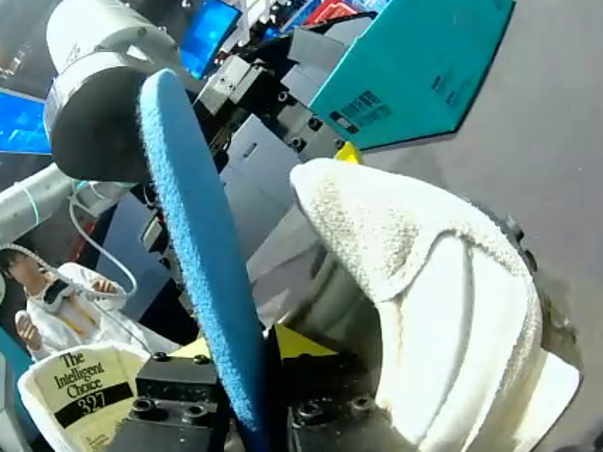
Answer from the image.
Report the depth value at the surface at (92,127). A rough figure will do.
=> Approximately 11 cm.
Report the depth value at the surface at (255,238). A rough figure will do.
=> Approximately 263 cm.
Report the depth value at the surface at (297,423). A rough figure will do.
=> Approximately 6 cm.
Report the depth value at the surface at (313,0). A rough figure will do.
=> Approximately 548 cm.
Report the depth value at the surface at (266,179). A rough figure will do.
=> Approximately 255 cm.
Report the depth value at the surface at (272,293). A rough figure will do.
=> Approximately 48 cm.
